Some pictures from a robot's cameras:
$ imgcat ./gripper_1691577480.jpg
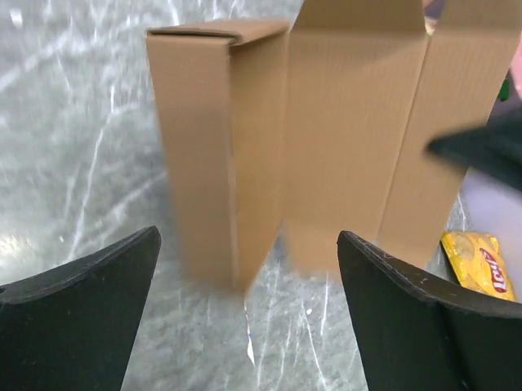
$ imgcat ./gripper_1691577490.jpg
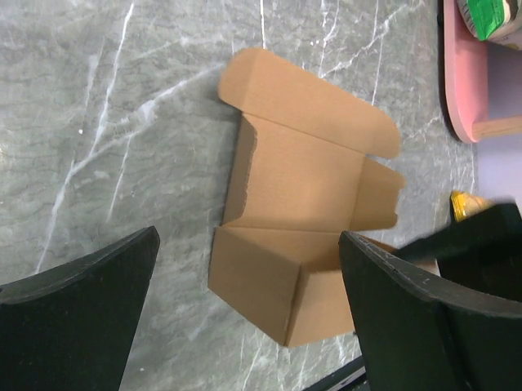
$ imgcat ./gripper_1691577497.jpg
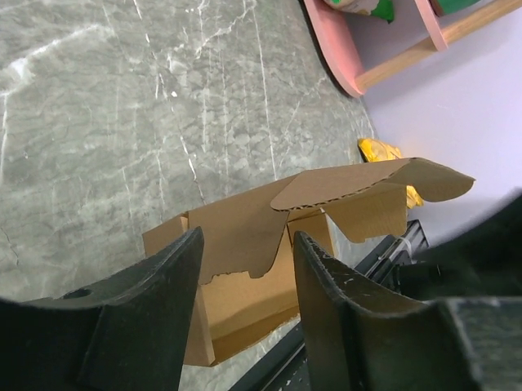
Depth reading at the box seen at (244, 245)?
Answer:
17.0 cm.
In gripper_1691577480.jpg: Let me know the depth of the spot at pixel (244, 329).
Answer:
31.6 cm.
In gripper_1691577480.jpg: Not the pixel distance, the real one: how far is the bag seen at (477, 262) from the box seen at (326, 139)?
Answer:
48.9 cm.
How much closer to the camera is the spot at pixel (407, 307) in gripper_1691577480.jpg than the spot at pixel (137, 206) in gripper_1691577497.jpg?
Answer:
15.9 cm.
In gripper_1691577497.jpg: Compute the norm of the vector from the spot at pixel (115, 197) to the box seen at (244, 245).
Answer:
11.3 cm.
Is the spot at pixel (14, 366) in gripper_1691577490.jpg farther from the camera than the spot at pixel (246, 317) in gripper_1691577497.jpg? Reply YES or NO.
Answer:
NO.
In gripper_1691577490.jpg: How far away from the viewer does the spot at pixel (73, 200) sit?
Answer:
19.5 cm.
